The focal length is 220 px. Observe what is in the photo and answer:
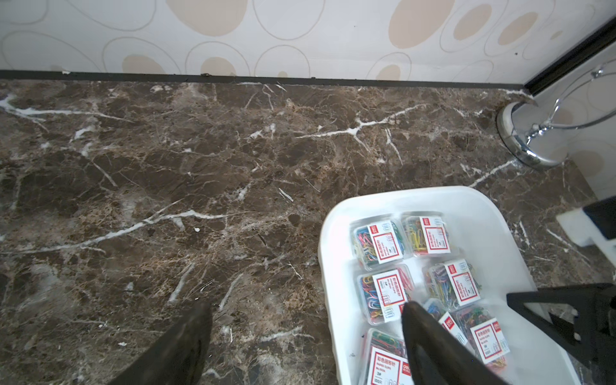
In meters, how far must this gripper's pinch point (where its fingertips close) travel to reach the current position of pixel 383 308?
0.194

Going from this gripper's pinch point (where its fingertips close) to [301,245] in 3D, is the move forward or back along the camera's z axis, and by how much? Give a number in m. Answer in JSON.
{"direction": "forward", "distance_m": 0.187}

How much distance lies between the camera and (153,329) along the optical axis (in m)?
0.222

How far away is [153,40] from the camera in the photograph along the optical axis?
1.024 ft

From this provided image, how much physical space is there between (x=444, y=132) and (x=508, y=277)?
251 mm

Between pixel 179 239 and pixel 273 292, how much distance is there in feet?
0.413

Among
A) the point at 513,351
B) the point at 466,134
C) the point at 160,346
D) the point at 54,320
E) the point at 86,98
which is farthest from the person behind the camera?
the point at 466,134

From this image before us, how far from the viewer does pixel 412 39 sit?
0.395m

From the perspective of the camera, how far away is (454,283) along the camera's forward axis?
27.6 cm

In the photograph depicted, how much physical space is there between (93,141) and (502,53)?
29.31 inches

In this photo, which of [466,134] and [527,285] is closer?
[527,285]

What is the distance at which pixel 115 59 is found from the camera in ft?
1.054

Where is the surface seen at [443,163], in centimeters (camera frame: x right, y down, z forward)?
(24.6, -4.8, 38.3)

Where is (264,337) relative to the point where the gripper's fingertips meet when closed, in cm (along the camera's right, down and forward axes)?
(-4.6, 10.0, 14.4)

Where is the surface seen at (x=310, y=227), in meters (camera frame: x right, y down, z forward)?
(0.007, 0.045, 0.293)

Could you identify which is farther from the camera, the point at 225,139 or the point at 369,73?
the point at 369,73

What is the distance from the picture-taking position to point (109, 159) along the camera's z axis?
0.887ft

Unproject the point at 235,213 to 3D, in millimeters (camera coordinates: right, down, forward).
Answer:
(-90, 26, 279)

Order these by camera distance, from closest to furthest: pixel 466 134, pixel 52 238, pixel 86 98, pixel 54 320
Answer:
pixel 54 320
pixel 52 238
pixel 86 98
pixel 466 134

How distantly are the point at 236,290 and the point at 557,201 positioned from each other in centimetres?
58.6

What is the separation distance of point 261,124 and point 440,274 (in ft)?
1.050

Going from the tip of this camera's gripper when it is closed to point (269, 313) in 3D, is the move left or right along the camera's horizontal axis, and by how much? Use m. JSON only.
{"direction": "left", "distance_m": 0.041}

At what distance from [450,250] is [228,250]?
29.2 cm

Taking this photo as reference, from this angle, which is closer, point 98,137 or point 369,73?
point 98,137

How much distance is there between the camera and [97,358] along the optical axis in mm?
205

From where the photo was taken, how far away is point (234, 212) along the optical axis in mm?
280

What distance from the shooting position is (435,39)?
404mm
